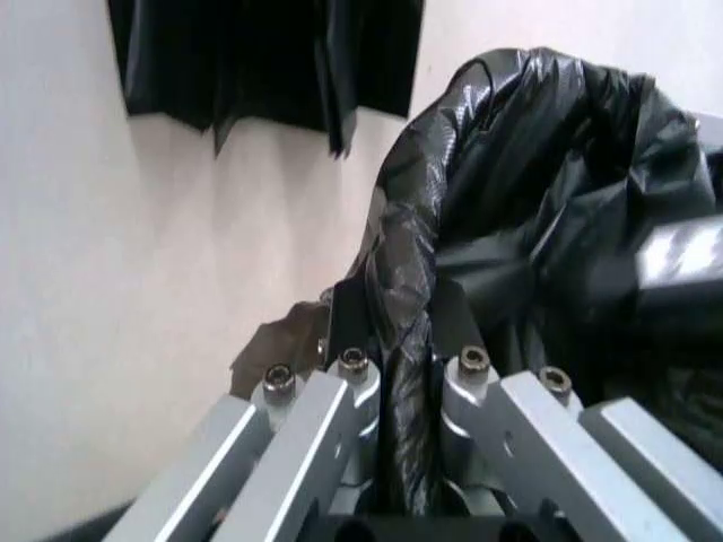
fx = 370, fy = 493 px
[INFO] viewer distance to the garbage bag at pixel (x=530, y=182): 17.1 centimetres
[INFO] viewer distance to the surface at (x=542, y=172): 17.2 centimetres
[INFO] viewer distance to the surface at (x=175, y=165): 35.2 centimetres
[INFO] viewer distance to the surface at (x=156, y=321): 39.2 centimetres
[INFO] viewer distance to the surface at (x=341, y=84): 32.5 centimetres
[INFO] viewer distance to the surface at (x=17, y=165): 29.2 centimetres
